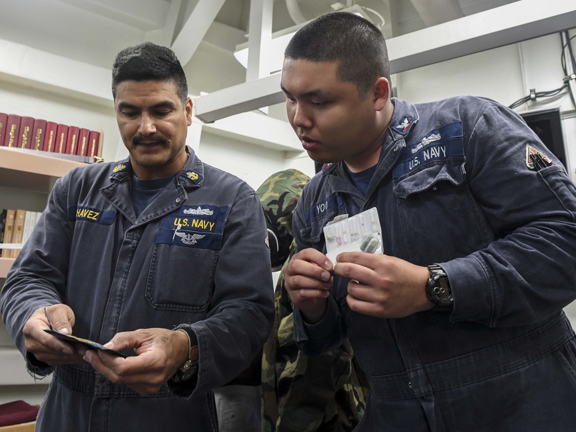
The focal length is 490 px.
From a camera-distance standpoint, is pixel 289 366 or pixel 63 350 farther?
pixel 289 366

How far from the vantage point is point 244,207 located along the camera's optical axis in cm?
147

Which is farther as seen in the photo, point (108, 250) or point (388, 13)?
point (388, 13)

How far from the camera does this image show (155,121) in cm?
153

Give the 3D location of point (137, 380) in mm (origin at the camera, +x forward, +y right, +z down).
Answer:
(1020, -314, 345)

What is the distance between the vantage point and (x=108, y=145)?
13.5 feet

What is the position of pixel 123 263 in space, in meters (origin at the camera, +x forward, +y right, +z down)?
(1.38, -0.47, 0.13)

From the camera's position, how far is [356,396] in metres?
1.81

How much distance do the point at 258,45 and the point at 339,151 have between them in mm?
2234

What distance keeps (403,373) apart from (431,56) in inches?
73.0

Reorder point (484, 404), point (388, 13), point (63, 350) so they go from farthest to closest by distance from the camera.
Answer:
point (388, 13) > point (63, 350) > point (484, 404)

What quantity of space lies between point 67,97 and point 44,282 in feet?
9.86

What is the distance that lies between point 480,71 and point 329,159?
12.1ft

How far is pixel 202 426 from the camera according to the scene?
4.13 ft

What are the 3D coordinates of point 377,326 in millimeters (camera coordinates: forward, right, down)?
(1109, 204, 252)

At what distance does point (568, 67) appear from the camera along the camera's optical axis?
3951 millimetres

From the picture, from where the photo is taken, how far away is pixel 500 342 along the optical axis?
963mm

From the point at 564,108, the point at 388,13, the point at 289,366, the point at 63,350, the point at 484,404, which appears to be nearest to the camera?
the point at 484,404

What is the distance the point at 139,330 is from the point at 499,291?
30.1 inches

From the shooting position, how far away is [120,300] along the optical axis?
4.38 ft

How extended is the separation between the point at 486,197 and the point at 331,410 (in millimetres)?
1062

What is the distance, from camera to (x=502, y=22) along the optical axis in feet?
7.07

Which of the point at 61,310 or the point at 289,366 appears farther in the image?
the point at 289,366
